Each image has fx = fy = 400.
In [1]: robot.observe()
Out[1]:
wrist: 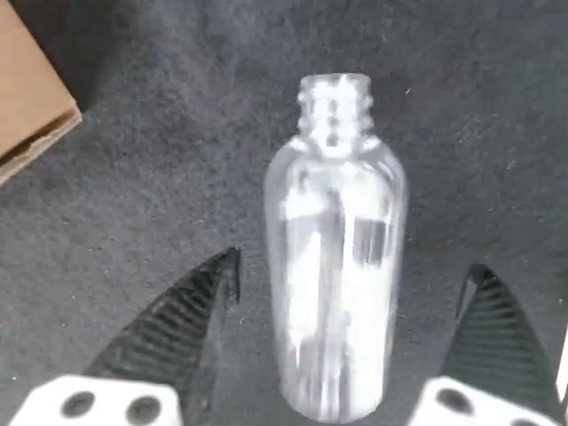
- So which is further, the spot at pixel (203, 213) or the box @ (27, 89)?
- The spot at pixel (203, 213) is farther.
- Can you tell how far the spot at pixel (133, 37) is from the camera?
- Estimated at 11.9 centimeters.
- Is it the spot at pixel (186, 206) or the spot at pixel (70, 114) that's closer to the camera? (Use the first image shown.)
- Closer: the spot at pixel (70, 114)
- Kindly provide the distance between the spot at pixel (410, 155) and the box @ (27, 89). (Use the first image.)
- About 11.5 centimeters, straight-line.
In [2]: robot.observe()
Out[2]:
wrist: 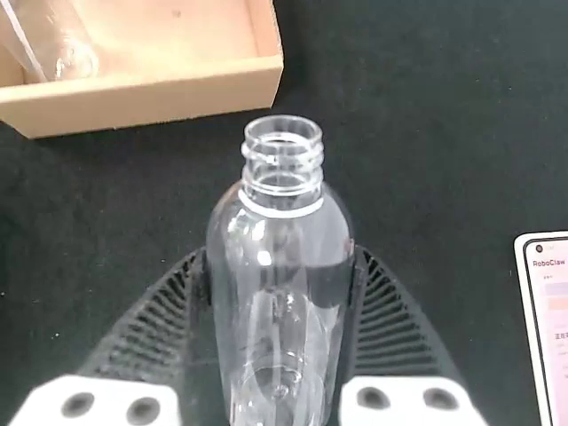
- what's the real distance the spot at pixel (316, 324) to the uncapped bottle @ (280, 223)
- They're about 3.4 centimeters apart.
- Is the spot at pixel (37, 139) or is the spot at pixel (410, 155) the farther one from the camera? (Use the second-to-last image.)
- That would be the spot at pixel (410, 155).
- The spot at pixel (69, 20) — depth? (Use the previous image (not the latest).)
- 11.7 centimeters, roughly.
